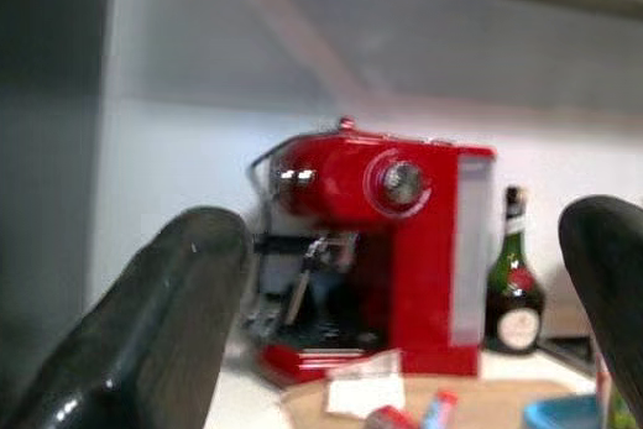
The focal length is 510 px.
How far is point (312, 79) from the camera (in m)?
0.77
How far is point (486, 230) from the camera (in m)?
0.59
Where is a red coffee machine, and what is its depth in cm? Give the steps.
Position in the image: (396, 205)
Edges: (374, 350), (380, 135)
Size in pixels = √((380 - 374)² + (350 - 135)²) = 215 px
Real size ≈ 23.2 cm
Depth = focal length · real size / size in pixels = 510 · 23.2 / 215 = 55.0 cm
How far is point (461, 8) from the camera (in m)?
0.84
